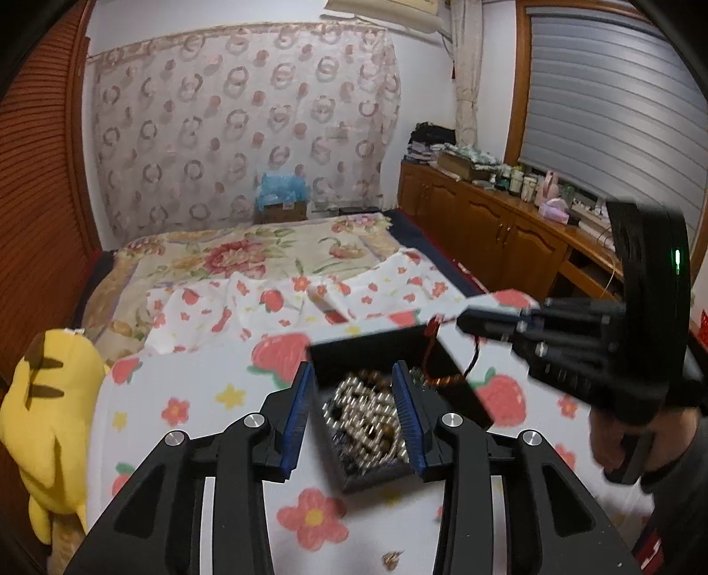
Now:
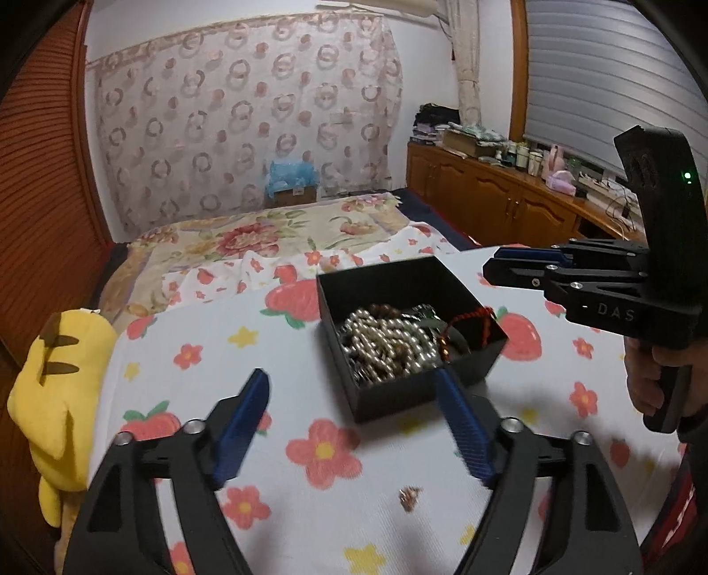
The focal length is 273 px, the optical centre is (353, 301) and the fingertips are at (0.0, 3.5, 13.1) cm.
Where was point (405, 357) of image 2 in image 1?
[393, 437]
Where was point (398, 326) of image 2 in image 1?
[386, 401]
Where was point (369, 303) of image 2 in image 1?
[358, 368]
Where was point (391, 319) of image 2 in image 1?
[380, 392]
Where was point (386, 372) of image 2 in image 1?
[373, 451]
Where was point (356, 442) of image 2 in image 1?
[343, 510]
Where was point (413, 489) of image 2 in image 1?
[395, 554]
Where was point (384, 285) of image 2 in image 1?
[374, 352]
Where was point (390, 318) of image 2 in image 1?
[379, 390]
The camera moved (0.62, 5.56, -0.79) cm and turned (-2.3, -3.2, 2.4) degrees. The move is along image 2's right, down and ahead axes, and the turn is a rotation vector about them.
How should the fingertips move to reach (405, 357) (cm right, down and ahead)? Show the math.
Same point in image 1: (393, 437)
Lens distortion: too large to triangulate
Depth by eye ≈ 21.4 cm
Right of the camera ≈ 4.2 cm
Down from the camera ≈ 4.6 cm
From the fingertips = (right, down, depth) - fingertips = (4.2, 4.6, 21.4) - (0.0, 3.5, 13.1) = (4.2, 1.1, 8.3) cm
Between the fingers? no
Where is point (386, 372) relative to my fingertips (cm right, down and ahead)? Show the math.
Same point in image 1: (373, 451)
Lens distortion: too large to triangulate
Depth by eye ≈ 20.9 cm
Right of the camera ≈ 2.6 cm
Down from the camera ≈ 5.6 cm
From the fingertips = (right, down, depth) - fingertips = (2.6, 5.6, 20.9) - (0.0, 3.5, 13.1) = (2.6, 2.1, 7.8) cm
Between the fingers? no
